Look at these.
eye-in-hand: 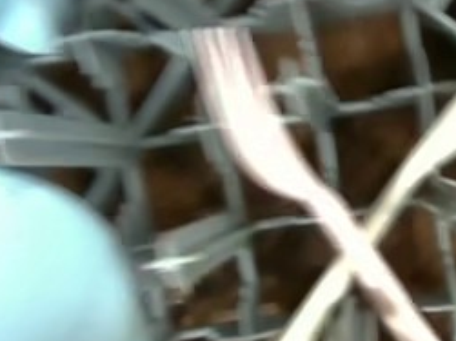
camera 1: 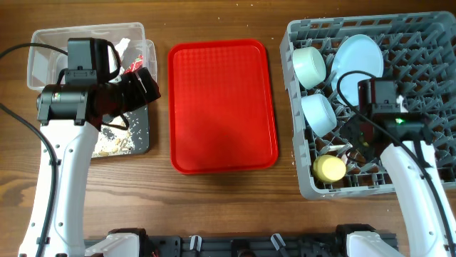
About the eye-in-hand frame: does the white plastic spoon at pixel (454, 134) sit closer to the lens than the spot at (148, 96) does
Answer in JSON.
{"value": true}

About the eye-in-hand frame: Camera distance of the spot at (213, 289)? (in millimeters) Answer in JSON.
{"value_mm": 238}

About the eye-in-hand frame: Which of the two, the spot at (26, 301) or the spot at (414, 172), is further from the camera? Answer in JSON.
{"value": "spot at (414, 172)"}

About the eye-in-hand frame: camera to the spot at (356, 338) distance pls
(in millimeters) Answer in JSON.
{"value_mm": 208}

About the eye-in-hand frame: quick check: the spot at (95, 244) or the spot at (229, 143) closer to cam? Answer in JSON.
{"value": "spot at (95, 244)"}

